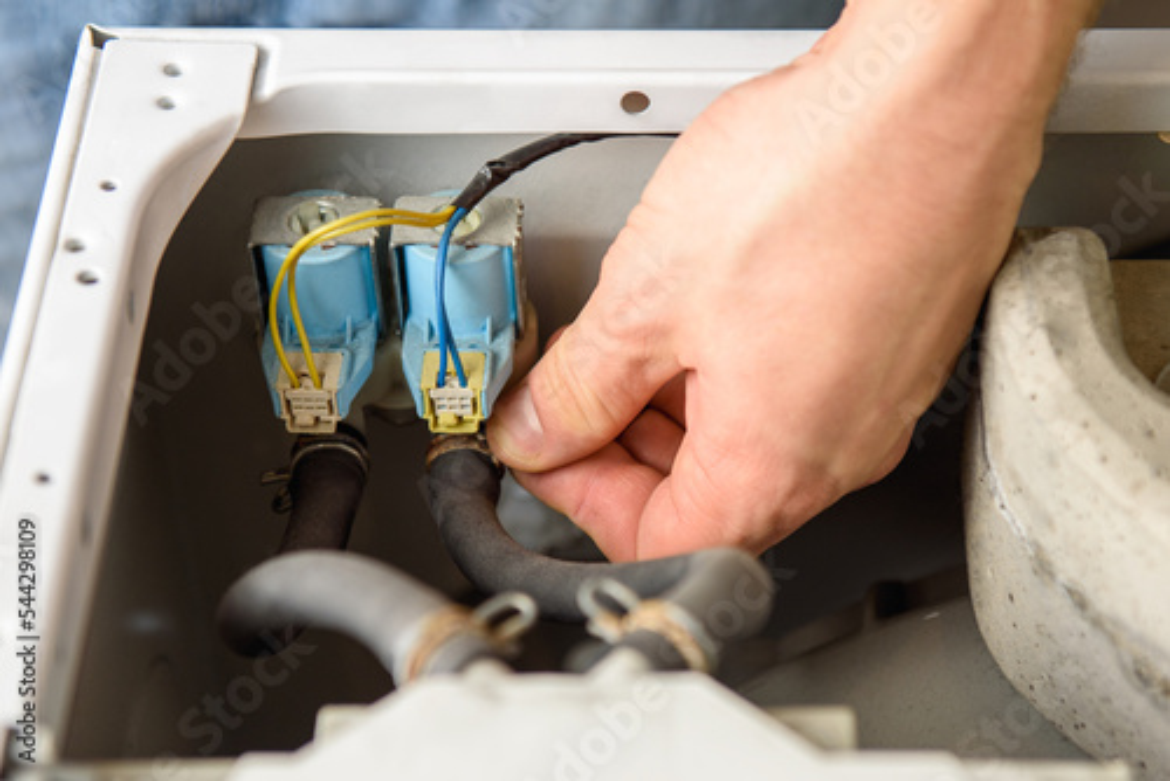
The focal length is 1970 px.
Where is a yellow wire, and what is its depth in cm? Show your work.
Location: (307, 246)
Endpoints: (272, 344), (389, 209)
Size in pixels = √((389 - 272)² + (344 - 209)²) = 179 px
True size ≈ 5.0 cm
Distance = focal length · true size / size in pixels = 1970 · 5.0 / 179 = 55.0 cm
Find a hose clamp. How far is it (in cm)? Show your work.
Location: (473, 625)
Endpoints: (396, 676), (534, 606)
Size in pixels = √((534 - 396)² + (676 - 606)²) = 155 px
True size ≈ 3.4 cm
Distance = focal length · true size / size in pixels = 1970 · 3.4 / 155 = 43.2 cm
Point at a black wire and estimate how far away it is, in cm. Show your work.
Location: (525, 160)
Endpoints: (452, 202), (677, 134)
Size in pixels = √((677 - 452)² + (202 - 134)²) = 235 px
True size ≈ 6.5 cm
Distance = focal length · true size / size in pixels = 1970 · 6.5 / 235 = 54.5 cm
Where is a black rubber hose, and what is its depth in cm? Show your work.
Location: (565, 578)
Endpoints: (431, 510), (768, 613)
Size in pixels = √((768 - 431)² + (613 - 510)²) = 352 px
True size ≈ 9.5 cm
Distance = focal length · true size / size in pixels = 1970 · 9.5 / 352 = 53.2 cm
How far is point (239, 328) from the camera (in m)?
0.602
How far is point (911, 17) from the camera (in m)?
0.487
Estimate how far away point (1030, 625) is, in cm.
50.9
